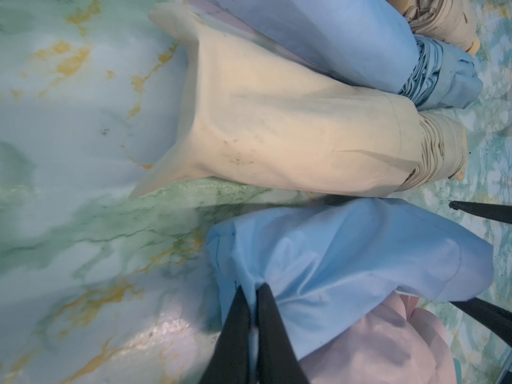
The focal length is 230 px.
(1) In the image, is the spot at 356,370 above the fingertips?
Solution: No.
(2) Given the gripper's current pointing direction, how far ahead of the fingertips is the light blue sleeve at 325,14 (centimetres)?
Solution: ~6.8 centimetres.
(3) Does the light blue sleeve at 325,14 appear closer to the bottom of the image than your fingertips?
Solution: No.
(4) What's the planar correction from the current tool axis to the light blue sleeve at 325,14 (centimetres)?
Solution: 3.8 centimetres right, 10.0 centimetres up.
